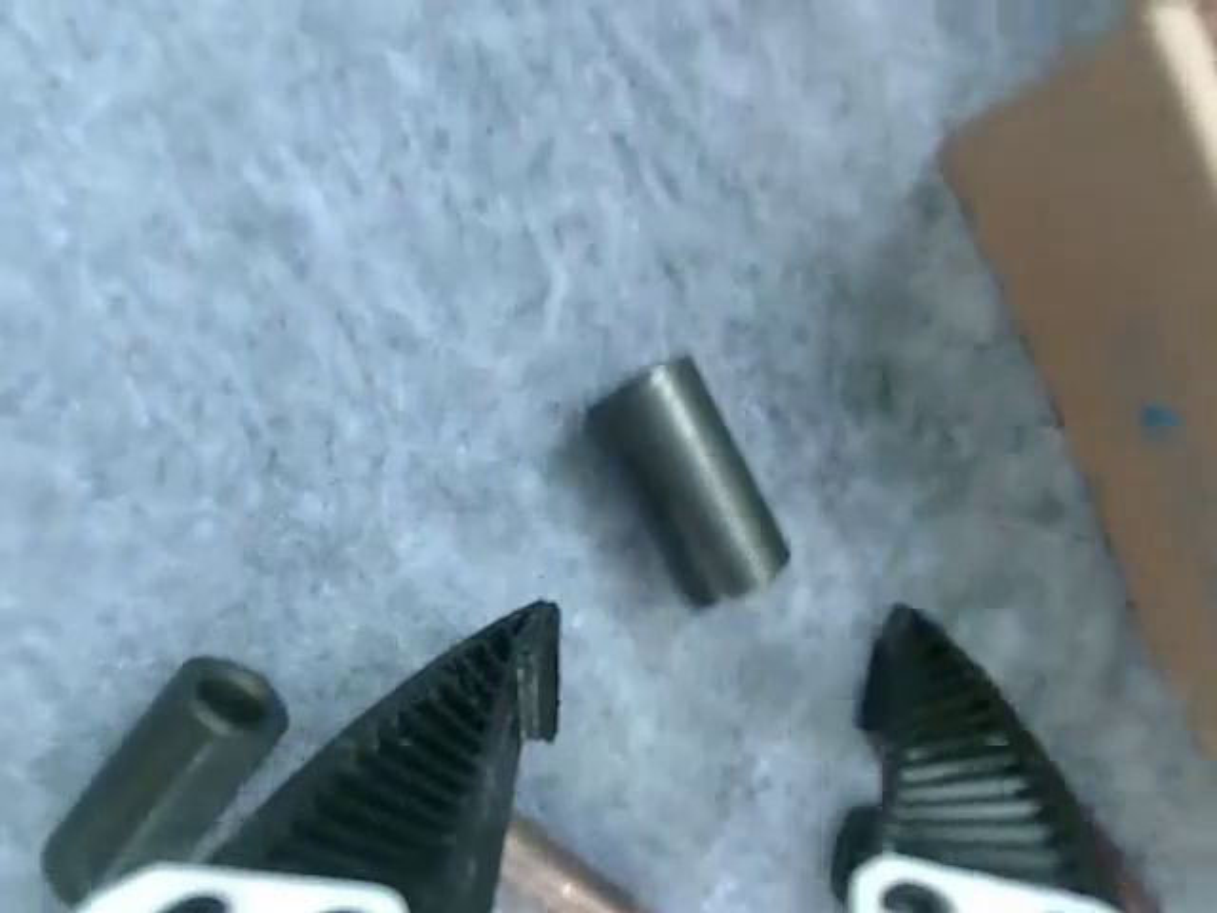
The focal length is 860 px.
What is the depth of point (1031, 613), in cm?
14.2
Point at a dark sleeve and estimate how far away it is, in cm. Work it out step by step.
Position in the image: (689, 482)
Endpoints: (629, 379), (743, 597)
Size in the image = √((743 - 629)² + (597 - 379)²) = 246 px
Physical size ≈ 3.5 cm
Distance = focal length × physical size / size in the image = 860 × 3.5 / 246 = 12.2 cm
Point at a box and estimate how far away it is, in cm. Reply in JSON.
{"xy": [1105, 267], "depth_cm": 10.8}
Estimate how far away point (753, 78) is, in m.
0.130
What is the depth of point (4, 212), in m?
0.124
